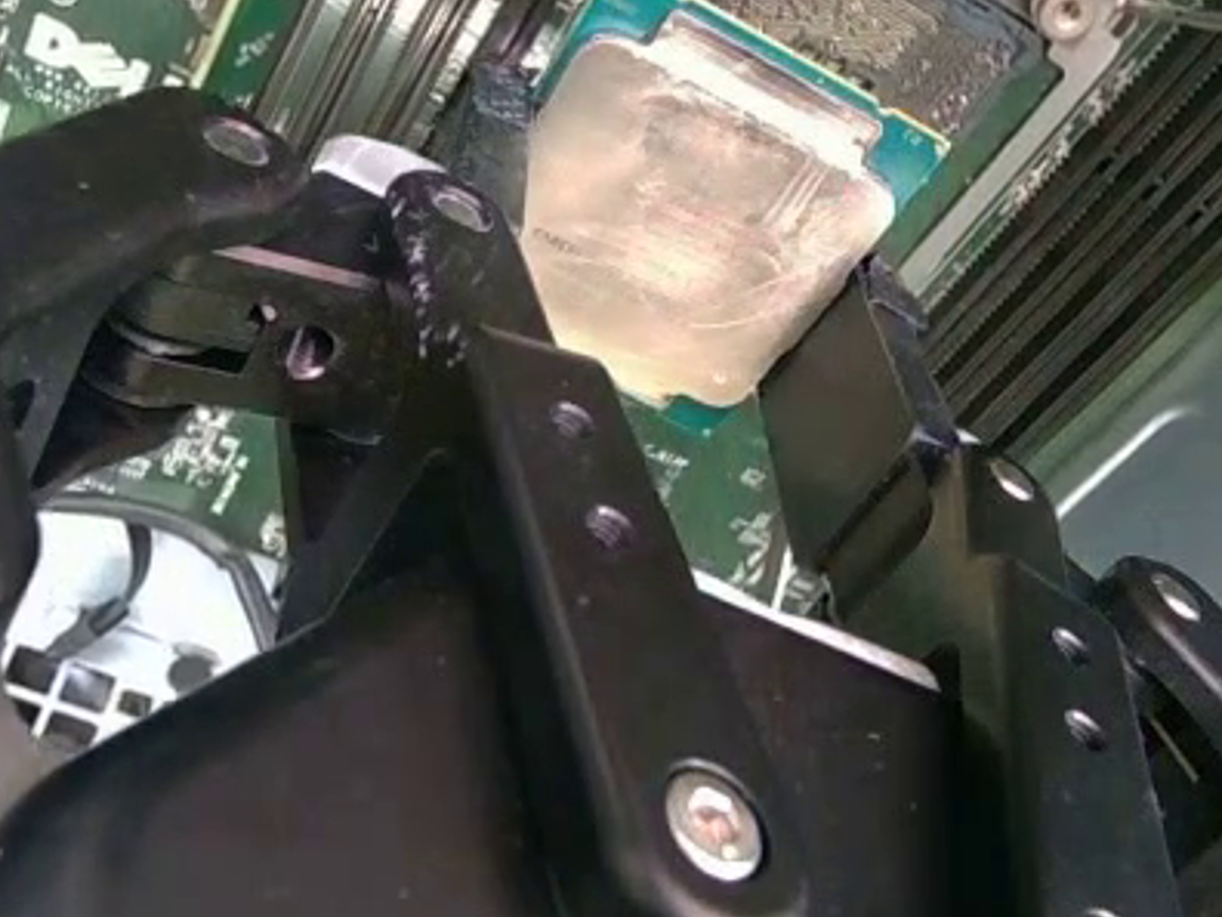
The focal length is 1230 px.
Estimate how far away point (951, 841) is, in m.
0.078
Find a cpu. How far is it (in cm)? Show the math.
Location: (686, 217)
Edges: (534, 119), (833, 292)
Apparent size = √((833 − 534)² + (292 − 119)²) = 345 px
Physical size ≈ 4.2 cm
Distance = focal length × physical size ÷ apparent size = 1230 × 4.2 ÷ 345 = 15.0 cm
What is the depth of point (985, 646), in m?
0.092
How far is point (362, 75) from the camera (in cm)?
19.3
